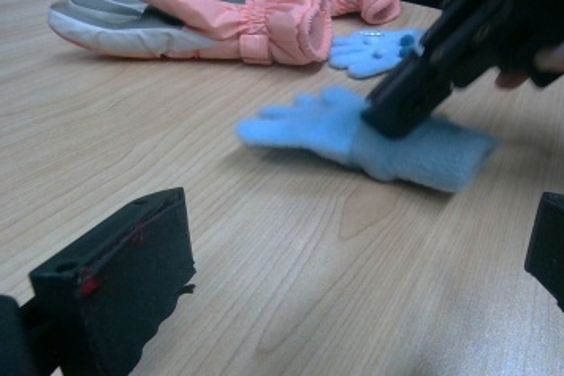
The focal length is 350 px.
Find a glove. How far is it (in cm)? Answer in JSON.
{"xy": [436, 157], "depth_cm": 16.9}
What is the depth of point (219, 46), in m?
0.260
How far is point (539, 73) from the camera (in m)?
0.148
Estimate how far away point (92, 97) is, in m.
0.231
